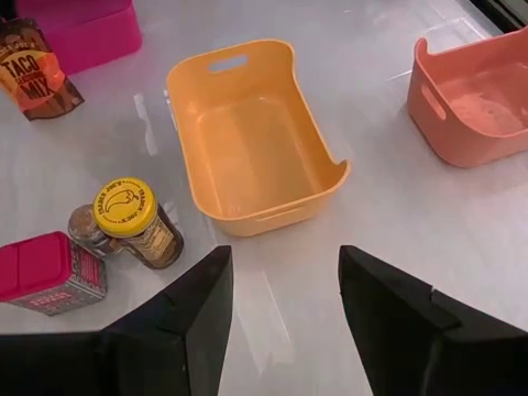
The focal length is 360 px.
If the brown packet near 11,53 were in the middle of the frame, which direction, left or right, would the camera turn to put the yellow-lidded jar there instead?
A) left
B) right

B) right

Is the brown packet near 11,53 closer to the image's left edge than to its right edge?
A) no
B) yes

B) yes

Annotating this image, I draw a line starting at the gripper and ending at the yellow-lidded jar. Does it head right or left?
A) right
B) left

B) left

